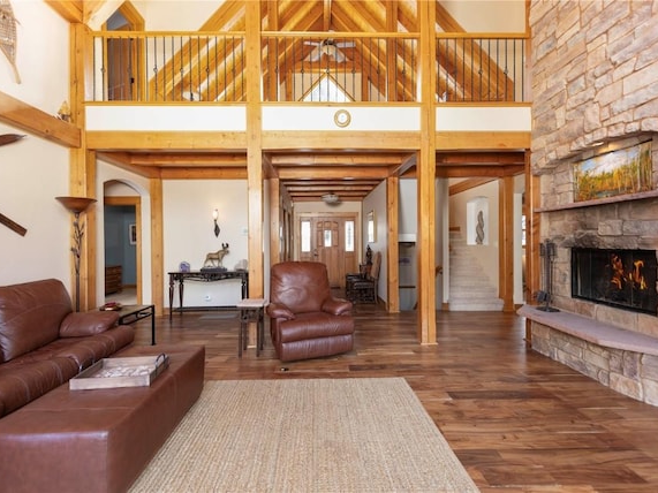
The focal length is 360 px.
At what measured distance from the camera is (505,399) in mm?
2860

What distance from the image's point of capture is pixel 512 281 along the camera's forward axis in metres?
6.51

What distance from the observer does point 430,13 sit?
4291 millimetres

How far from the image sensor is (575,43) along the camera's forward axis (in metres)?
3.50

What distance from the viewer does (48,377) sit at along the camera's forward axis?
2410 mm

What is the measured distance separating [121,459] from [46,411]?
46 cm

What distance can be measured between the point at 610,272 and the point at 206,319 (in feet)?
17.6

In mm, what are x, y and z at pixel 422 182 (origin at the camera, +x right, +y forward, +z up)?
(1159, 4422, 791)

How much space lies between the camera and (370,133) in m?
4.36

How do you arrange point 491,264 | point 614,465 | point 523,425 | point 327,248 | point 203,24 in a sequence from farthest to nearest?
point 327,248
point 491,264
point 203,24
point 523,425
point 614,465

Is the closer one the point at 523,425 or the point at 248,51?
the point at 523,425

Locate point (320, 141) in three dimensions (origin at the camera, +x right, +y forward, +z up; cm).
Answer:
(-9, 434, 127)

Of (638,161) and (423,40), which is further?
(423,40)

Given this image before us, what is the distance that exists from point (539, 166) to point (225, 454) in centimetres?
424

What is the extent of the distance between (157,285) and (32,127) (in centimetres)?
339

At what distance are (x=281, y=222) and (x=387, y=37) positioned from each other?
13.3ft

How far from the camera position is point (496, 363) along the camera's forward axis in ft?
12.1

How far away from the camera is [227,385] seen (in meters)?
3.20

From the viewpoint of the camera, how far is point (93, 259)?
443 centimetres

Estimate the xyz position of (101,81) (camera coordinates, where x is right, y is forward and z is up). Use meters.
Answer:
(-2.99, 4.83, 2.18)

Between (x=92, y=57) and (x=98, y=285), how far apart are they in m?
2.78

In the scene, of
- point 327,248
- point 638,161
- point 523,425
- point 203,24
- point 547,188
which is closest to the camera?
point 523,425

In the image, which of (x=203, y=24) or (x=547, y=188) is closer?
(x=547, y=188)
